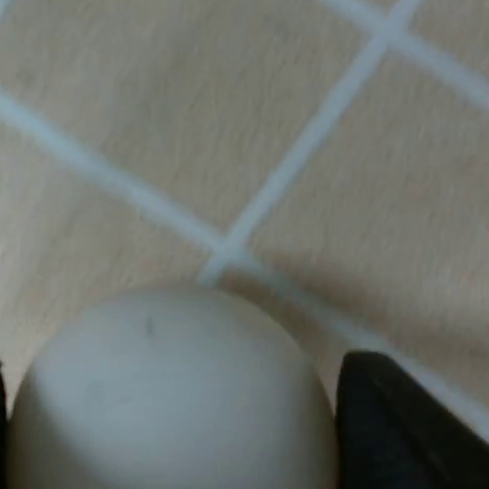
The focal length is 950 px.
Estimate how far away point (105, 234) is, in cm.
13.6
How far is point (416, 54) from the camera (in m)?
0.13
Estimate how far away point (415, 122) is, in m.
0.13
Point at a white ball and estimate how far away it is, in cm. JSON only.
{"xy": [170, 423], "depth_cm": 9.7}
